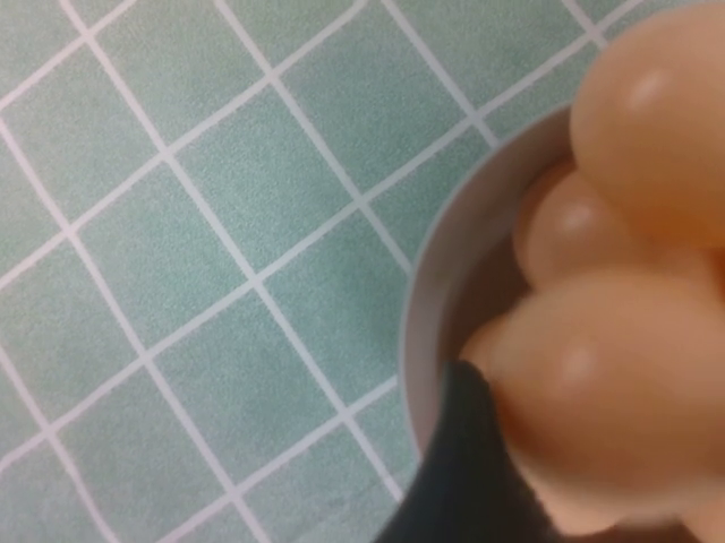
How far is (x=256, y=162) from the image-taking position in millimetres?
213

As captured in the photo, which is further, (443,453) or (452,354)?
(452,354)

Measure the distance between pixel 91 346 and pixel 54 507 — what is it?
0.168 feet

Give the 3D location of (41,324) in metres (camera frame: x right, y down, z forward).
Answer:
(-0.100, 0.014, 0.221)

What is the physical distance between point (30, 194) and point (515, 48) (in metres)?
0.160

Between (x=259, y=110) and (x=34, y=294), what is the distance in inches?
3.70

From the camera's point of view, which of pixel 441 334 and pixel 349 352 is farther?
pixel 349 352

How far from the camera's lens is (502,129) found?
0.200m

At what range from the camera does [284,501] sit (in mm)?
203

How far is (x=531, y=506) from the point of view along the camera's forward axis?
0.069 meters

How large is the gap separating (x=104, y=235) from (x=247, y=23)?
0.081 meters

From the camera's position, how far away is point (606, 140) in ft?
0.366

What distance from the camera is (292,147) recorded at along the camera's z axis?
211mm

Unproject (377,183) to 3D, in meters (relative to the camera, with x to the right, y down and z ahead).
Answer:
(0.007, -0.029, 0.206)

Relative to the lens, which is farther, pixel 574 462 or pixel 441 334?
pixel 441 334

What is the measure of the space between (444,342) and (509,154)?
1.90 inches

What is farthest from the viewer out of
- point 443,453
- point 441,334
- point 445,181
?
point 445,181

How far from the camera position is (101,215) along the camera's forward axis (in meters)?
0.221

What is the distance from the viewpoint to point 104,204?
22.1cm

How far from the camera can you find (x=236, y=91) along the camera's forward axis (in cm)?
21.6

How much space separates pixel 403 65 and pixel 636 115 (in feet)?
0.368

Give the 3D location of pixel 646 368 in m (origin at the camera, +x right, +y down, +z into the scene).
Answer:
(0.041, 0.013, 0.097)

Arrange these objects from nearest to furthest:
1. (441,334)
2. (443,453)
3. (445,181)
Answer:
(443,453)
(441,334)
(445,181)
